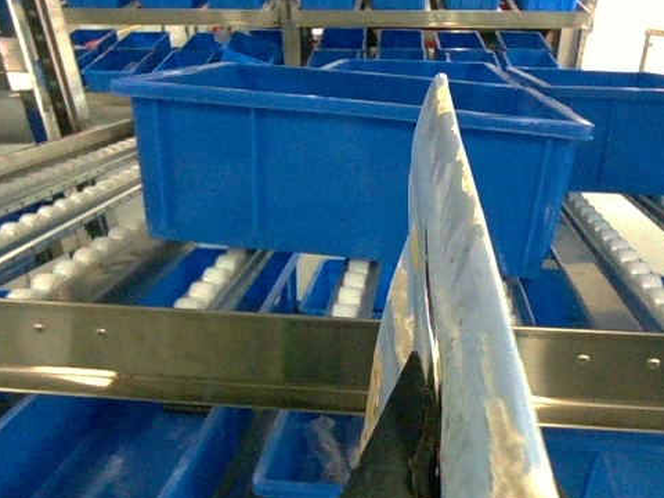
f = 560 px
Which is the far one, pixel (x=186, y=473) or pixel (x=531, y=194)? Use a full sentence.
Given pixel (x=186, y=473) and pixel (x=531, y=194), the farther one from the lens is pixel (x=186, y=473).
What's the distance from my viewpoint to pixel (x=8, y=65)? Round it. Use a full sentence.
The image puts pixel (x=8, y=65) at a depth of 1.18 metres.
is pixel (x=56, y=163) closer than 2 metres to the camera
Yes.
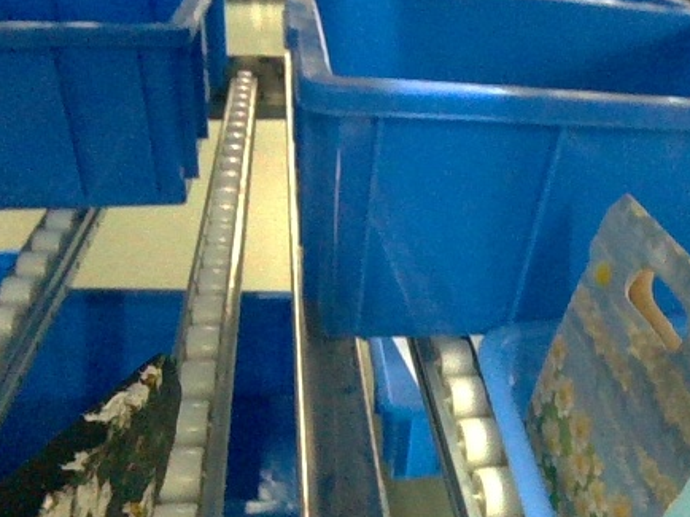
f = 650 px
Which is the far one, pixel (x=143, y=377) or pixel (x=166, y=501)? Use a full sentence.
Given pixel (x=143, y=377) and pixel (x=166, y=501), the farther one from the lens is pixel (x=166, y=501).
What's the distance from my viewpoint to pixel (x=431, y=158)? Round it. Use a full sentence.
The image puts pixel (x=431, y=158) at a depth of 0.33 metres.
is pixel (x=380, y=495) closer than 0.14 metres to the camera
No.
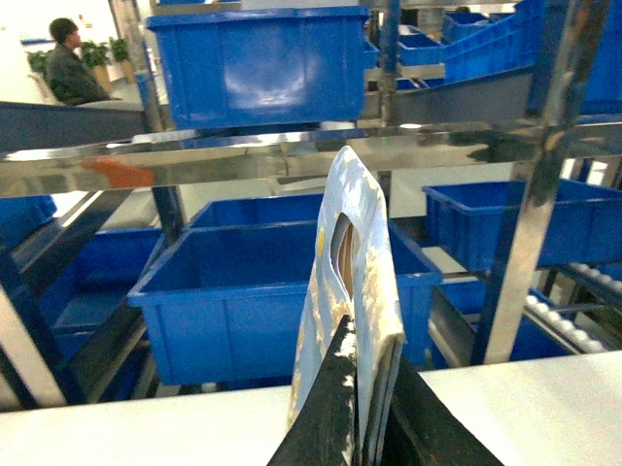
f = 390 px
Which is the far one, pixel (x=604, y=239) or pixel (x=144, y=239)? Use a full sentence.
Given pixel (x=604, y=239) and pixel (x=144, y=239), the farther one from the lens is pixel (x=144, y=239).
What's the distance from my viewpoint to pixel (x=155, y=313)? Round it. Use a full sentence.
The image puts pixel (x=155, y=313) at a depth of 0.57 metres.
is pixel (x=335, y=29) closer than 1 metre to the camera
Yes.
